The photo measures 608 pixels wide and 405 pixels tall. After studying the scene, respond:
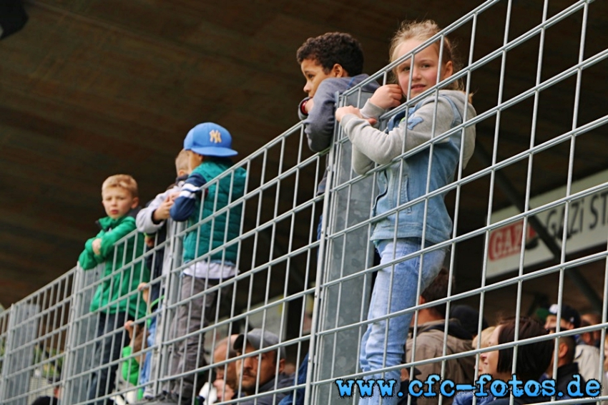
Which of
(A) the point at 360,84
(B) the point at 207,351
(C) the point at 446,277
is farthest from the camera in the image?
(B) the point at 207,351

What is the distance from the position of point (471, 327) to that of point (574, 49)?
8614 mm

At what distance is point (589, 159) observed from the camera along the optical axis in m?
23.6

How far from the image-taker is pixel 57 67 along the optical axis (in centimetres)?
2425

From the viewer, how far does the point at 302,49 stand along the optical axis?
1028 centimetres

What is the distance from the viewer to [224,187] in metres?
11.4

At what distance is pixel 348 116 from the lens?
8.10m

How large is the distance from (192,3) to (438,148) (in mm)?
13768

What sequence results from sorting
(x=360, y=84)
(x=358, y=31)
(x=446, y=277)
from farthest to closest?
(x=358, y=31) > (x=446, y=277) > (x=360, y=84)

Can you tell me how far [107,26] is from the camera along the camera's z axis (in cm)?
2214

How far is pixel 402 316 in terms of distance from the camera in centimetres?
729

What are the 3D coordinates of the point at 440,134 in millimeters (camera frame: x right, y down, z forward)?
(452, -223, 7195)

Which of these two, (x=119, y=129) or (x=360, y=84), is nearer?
(x=360, y=84)

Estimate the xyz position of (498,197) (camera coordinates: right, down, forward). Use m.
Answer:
(2.45, -0.07, 27.48)

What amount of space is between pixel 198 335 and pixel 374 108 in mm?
3037

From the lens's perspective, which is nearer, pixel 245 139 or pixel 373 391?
pixel 373 391

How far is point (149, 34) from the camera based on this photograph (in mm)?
22156

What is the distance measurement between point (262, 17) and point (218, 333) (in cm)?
644

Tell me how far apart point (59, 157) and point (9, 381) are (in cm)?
1176

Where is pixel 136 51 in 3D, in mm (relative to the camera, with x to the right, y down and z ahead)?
(-1767, -1586, 22953)

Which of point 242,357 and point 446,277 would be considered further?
point 446,277

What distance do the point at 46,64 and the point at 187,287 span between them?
13.4 metres

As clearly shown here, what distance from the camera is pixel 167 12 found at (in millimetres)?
21391
